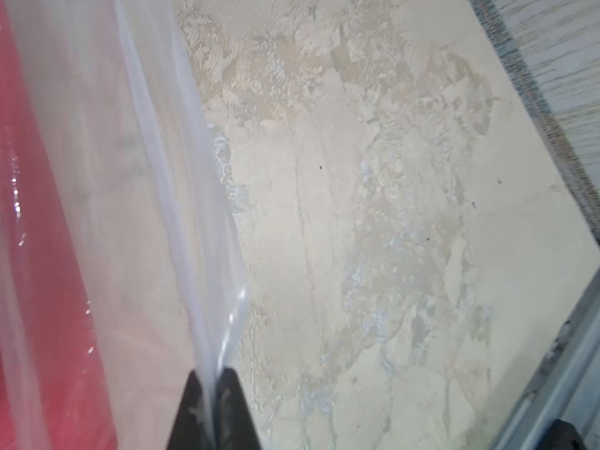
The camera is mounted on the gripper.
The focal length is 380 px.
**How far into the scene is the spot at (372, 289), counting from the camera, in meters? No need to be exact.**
0.29 m

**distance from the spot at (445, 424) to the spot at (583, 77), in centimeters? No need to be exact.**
33 cm

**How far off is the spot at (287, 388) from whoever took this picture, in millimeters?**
250 mm

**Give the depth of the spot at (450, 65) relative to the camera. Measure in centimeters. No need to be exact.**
36 cm

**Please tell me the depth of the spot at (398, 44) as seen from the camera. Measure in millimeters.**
333 mm

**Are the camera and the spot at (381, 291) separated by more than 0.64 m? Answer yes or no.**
no

